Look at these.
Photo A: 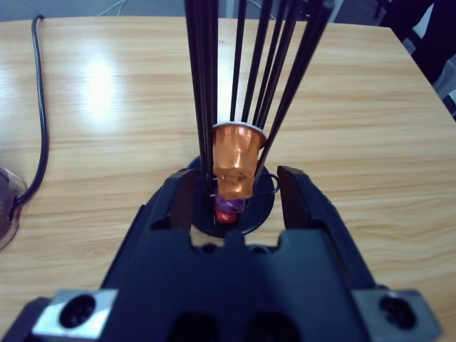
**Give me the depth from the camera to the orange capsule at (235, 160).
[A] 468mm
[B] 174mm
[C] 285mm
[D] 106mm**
D

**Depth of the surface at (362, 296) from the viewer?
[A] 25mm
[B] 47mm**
B

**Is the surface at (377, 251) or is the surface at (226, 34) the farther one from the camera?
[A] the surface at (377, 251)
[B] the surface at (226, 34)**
B

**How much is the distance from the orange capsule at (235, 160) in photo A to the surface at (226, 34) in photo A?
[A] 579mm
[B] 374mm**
B

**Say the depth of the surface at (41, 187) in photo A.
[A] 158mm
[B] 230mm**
B

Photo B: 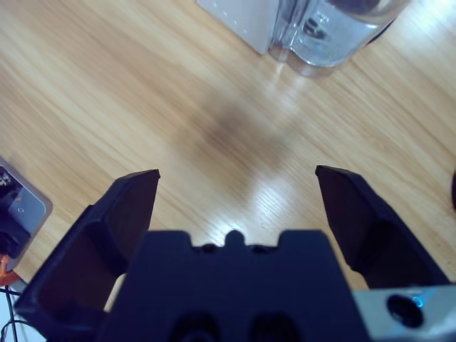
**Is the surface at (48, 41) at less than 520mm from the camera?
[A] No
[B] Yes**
B

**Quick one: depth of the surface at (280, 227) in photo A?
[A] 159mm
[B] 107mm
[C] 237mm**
C

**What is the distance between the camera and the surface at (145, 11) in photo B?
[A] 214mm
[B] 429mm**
A

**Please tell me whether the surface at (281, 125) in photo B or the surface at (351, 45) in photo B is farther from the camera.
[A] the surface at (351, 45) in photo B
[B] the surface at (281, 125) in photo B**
B

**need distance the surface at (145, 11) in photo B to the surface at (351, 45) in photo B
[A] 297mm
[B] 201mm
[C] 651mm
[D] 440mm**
B

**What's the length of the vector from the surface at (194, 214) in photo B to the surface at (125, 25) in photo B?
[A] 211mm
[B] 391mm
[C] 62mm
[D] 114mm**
A

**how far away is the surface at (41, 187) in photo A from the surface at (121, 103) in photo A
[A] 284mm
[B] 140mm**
B

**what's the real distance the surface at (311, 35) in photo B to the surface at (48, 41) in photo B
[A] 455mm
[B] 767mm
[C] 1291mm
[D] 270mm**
D

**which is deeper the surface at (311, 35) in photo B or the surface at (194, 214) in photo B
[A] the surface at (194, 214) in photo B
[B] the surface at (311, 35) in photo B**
A

